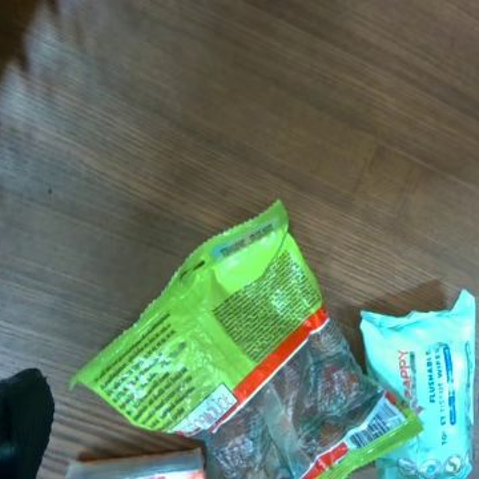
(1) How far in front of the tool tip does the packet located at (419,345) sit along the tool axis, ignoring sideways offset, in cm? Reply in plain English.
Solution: I'd say 13.7 cm.
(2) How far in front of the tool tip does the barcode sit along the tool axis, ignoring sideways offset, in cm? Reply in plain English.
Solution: I'd say 11.2 cm.
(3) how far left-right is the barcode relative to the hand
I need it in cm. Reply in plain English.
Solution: Probably 7.1 cm right.
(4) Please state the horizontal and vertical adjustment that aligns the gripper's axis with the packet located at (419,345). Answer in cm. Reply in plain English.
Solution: Shift 9.2 cm right and 10.0 cm down.
